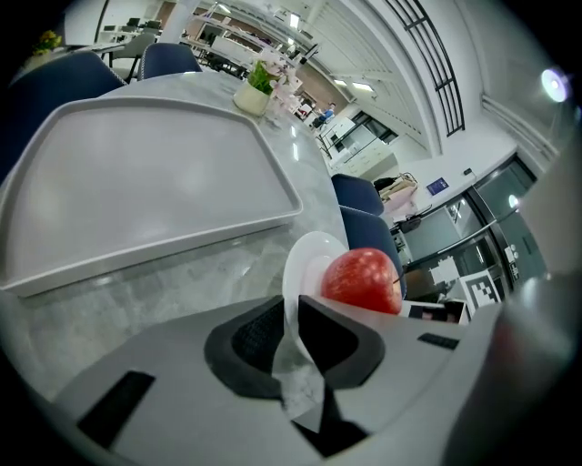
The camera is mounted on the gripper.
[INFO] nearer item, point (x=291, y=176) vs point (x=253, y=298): Point (x=253, y=298).
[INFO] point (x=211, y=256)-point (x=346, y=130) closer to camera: Point (x=211, y=256).
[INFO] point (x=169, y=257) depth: 0.102 meters.
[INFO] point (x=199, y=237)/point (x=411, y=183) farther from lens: Point (x=411, y=183).
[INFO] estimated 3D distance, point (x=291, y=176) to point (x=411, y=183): 3.148 meters.
